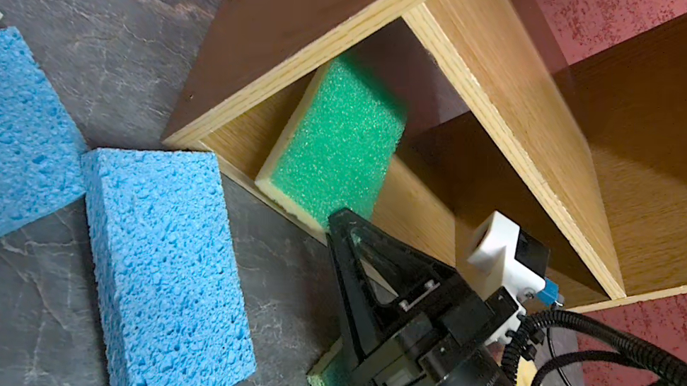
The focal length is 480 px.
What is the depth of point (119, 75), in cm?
27.2
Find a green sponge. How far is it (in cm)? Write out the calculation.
Position in the image: (325, 166)
Opposite edges: (289, 120), (384, 174)
Span in pixels = √((384 - 289)² + (174 - 120)²) = 109 px
Real span ≈ 7.4 cm
Distance = focal length · real span / span in pixels = 480 · 7.4 / 109 = 32.6 cm
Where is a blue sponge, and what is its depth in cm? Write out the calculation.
Position in the image: (170, 295)
Opposite edges: (98, 295), (238, 276)
Span in pixels = √((238 - 98)² + (295 - 276)²) = 141 px
Real span ≈ 7.4 cm
Distance = focal length · real span / span in pixels = 480 · 7.4 / 141 = 25.2 cm
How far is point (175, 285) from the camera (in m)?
0.240
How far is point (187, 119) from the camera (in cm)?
26.8
